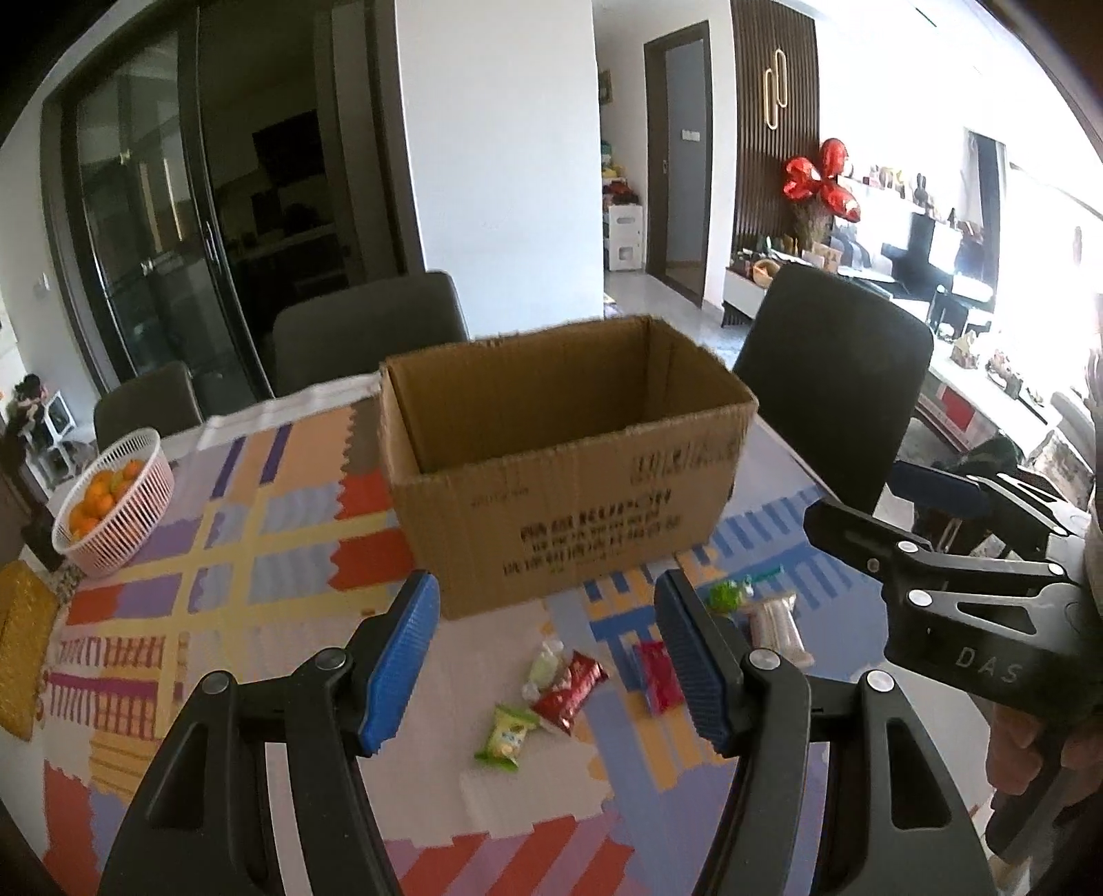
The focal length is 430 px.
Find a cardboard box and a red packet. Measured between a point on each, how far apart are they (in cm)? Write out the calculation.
Cardboard box: at (566, 476), depth ≈ 23.1 cm
Red packet: at (571, 691), depth ≈ 24.3 cm
Difference in the image plane ≈ 13.7 cm
Depth difference = 24.3 - 23.1 = 1.2 cm
Distance = √(difference in the image plane² + depth difference²) = √(13.7² + 1.2²) = 13.8 cm
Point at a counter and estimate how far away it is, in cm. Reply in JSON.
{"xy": [228, 552], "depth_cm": 35.6}
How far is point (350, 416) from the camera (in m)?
0.532
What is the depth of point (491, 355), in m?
0.324
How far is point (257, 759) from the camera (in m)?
0.056
